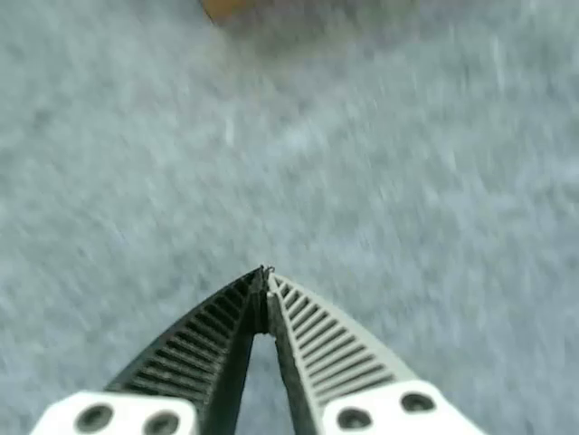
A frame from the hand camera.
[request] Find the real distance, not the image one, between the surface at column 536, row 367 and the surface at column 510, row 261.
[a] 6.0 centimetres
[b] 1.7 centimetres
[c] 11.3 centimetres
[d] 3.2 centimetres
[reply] [d] 3.2 centimetres
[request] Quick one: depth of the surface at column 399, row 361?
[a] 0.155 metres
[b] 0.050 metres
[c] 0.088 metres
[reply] [c] 0.088 metres
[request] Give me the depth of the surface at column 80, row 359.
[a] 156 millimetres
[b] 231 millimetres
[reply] [a] 156 millimetres
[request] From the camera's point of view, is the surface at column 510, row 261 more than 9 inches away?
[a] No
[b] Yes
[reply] [a] No
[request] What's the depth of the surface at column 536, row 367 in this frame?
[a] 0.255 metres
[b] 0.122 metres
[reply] [b] 0.122 metres
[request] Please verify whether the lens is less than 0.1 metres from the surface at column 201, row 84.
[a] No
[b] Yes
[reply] [a] No
